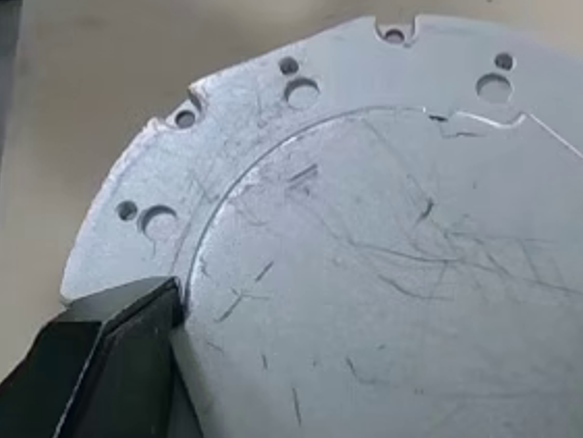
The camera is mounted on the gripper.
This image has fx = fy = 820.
The surface at x=501, y=52 appears at a camera distance of 10.9cm.
In this image, the depth of the surface at x=455, y=187 is roughly 10.1cm.
From the viewpoint of this photo, the surface at x=409, y=140 is 10.4cm away.
